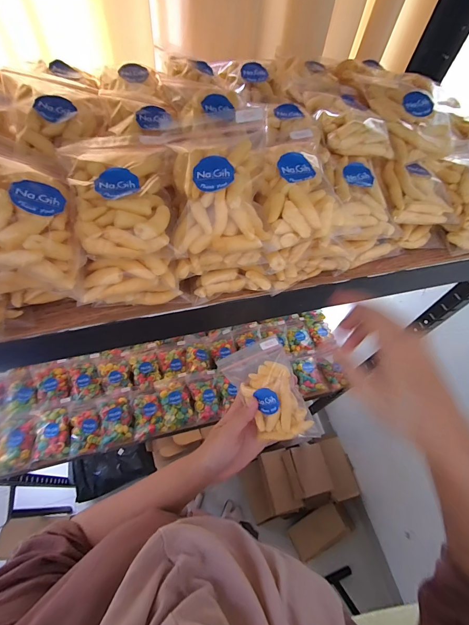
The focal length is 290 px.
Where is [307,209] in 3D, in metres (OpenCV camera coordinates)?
(0.051, -0.073, 0.207)

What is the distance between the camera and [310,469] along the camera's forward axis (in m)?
1.123

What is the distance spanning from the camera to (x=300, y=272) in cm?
26.6

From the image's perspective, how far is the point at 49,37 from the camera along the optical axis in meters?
0.323

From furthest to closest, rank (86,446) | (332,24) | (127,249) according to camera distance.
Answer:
(86,446), (332,24), (127,249)

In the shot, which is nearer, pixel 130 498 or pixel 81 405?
pixel 130 498

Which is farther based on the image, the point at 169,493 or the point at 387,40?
the point at 387,40

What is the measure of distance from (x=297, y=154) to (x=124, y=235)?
0.141 metres

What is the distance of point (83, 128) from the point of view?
23.2 cm

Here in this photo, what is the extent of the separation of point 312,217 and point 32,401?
28.59 inches

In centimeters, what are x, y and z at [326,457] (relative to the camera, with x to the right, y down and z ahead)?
(40.5, 63.7, 129.4)

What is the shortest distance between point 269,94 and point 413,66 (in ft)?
0.912

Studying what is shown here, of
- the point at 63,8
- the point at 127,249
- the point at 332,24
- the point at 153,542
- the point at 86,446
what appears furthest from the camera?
the point at 86,446

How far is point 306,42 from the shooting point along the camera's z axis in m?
0.382

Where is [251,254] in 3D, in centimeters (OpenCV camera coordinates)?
(1.3, -4.6, 23.0)

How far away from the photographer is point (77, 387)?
0.675 metres

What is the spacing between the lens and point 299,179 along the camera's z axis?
211 mm

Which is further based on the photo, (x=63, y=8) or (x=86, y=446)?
(x=86, y=446)

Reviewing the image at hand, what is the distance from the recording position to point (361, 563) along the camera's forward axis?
3.702 feet

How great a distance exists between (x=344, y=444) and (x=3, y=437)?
1.194 metres

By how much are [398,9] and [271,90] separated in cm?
25.4

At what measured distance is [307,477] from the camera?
3.631 ft

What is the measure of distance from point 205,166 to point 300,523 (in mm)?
1367
